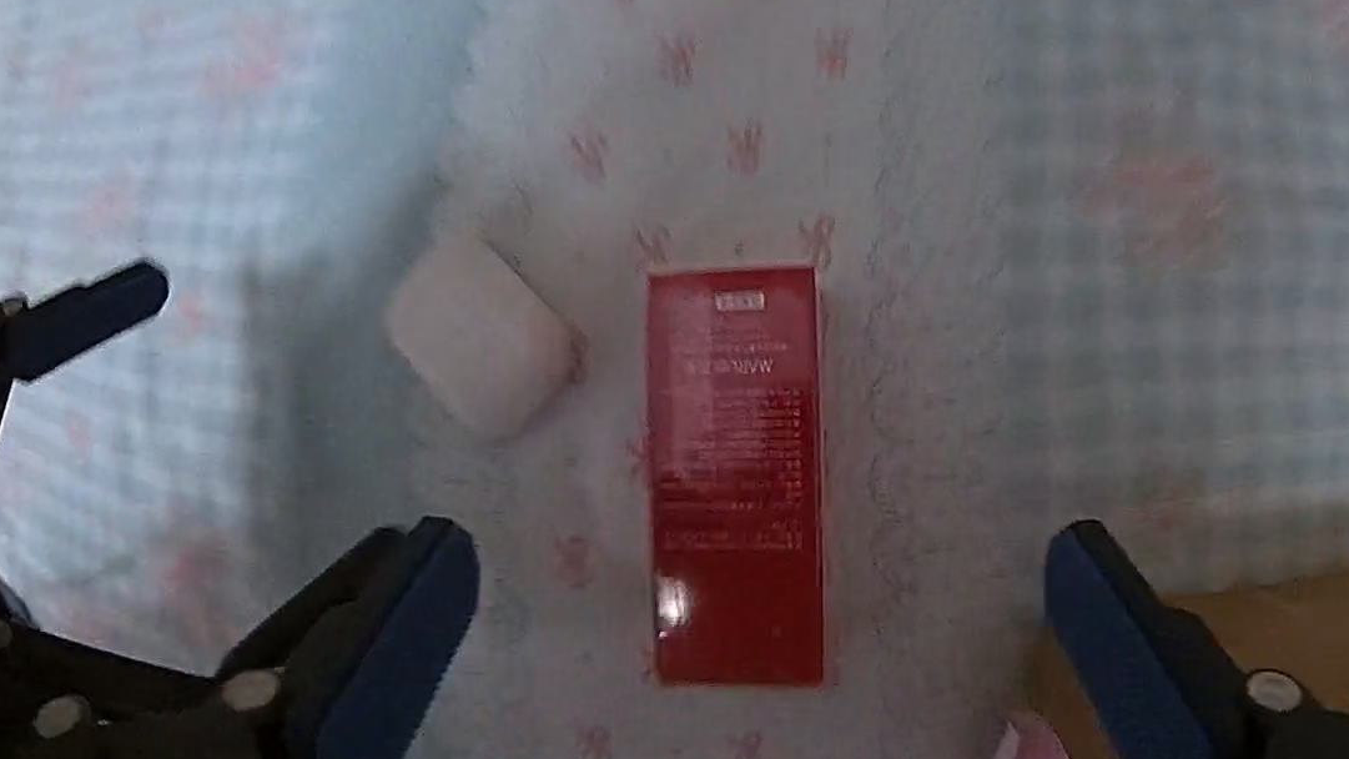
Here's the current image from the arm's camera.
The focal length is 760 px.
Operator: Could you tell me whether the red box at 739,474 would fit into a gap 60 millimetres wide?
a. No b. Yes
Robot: b. Yes
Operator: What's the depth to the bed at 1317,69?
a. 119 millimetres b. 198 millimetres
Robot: b. 198 millimetres
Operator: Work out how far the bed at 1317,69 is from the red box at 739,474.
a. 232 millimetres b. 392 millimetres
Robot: a. 232 millimetres
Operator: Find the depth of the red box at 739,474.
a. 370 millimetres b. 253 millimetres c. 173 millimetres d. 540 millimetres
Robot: c. 173 millimetres
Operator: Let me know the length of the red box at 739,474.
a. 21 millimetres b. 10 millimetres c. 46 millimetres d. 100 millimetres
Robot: d. 100 millimetres
